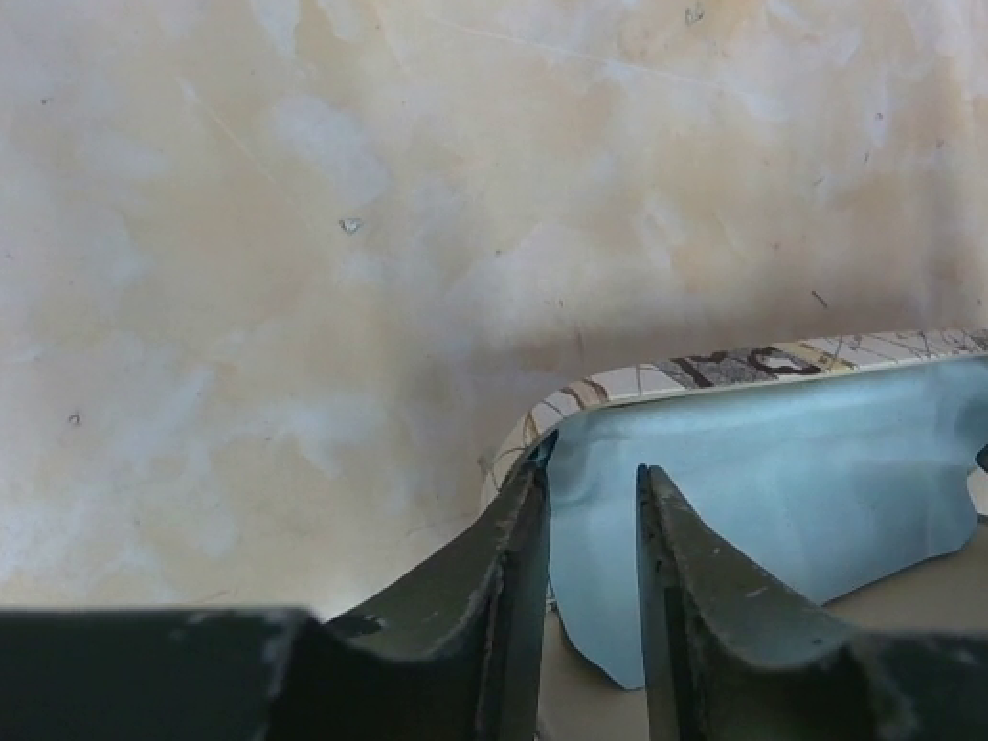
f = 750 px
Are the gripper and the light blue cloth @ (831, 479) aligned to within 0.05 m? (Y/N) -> N
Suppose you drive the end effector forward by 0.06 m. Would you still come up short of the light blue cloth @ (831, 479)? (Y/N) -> N
